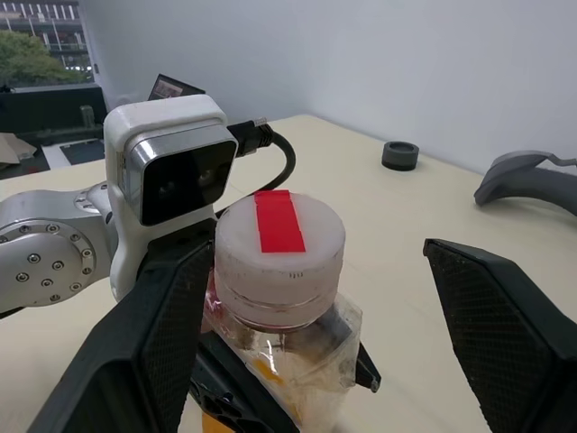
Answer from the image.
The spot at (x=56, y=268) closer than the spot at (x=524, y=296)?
no
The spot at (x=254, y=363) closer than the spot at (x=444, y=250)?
no
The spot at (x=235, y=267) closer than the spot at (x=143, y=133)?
yes
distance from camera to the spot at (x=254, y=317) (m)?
roughly 0.109 m
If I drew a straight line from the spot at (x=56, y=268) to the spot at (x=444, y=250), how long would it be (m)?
roughly 0.192 m
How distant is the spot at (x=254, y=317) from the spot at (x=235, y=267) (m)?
roughly 0.018 m
